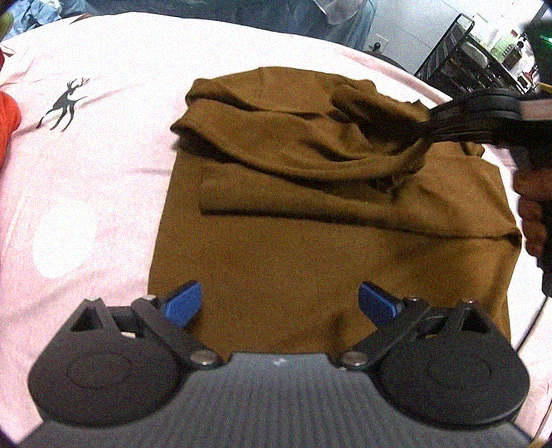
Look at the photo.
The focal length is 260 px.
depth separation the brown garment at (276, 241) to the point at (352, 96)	3.6 cm
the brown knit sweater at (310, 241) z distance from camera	20.5 cm
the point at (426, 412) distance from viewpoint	3.7 cm
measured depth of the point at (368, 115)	23.9 cm
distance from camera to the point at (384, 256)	21.4 cm
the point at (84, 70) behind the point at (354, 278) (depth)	3.7 cm
